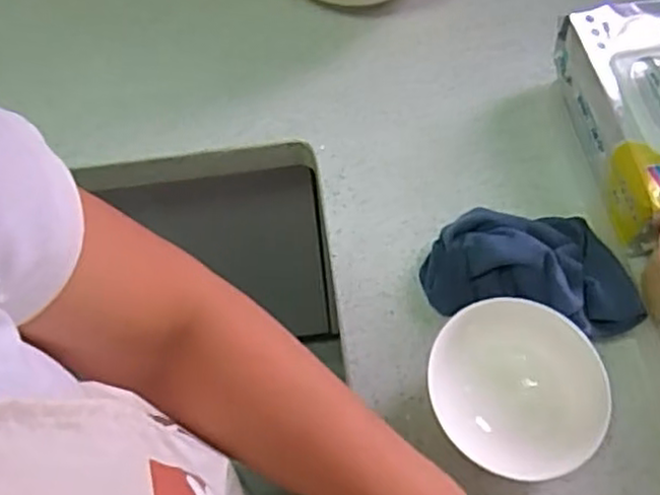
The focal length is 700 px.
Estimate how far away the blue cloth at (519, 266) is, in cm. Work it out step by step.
Opposite edges: (419, 272), (644, 306)
Real span: about 19.2 cm
Span in the image = sqrt((644 - 419)^2 + (306 - 272)^2) = 228 px
Distance from the camera = focal length * real span / span in the image = 700 * 19.2 / 228 = 58.9 cm
